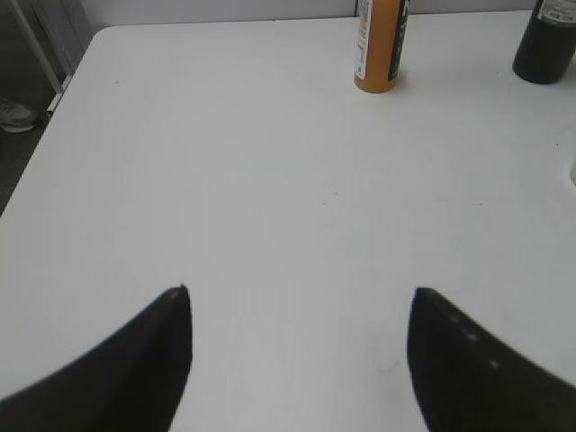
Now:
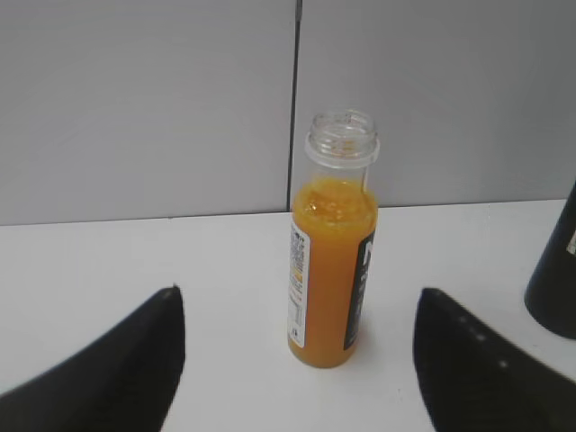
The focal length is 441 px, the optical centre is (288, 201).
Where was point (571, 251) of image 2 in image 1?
[540, 18]
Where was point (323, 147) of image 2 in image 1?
out of view
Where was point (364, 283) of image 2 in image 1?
[403, 30]
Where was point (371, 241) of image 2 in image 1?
[408, 2]
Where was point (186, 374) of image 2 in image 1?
[295, 93]
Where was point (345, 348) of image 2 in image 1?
[388, 79]
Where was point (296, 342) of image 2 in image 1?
[359, 76]
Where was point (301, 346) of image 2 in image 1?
[362, 78]
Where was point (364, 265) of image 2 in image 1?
[403, 17]
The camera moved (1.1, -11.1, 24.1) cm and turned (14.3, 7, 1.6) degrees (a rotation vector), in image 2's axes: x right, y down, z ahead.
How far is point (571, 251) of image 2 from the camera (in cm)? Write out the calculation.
In image 1: (540, 18)
Lens distortion: small
With the camera's turn undone = (540, 18) rotated by (-14.3, -7, -1.6) degrees = (456, 138)
Disparity in x = 456 - 571 = -115 px
Pixels from centre = 456 - 288 = 168 px
Depth = (focal length · move right - pixels from centre · move ahead) / disparity = (441 · 1.1 - 168 · 24.1) / (-115) = (485.1 - 4048.8) / (-115) = -3563.7 / (-115) = 31.0 cm
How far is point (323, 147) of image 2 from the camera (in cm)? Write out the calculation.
In image 1: out of view, so can't triangulate
Estimated depth ≈ 22.8 cm
